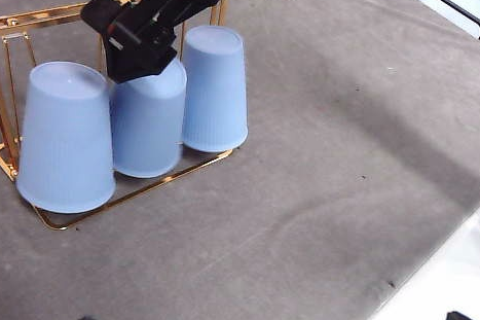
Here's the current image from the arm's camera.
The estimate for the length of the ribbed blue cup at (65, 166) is 12.6 cm.
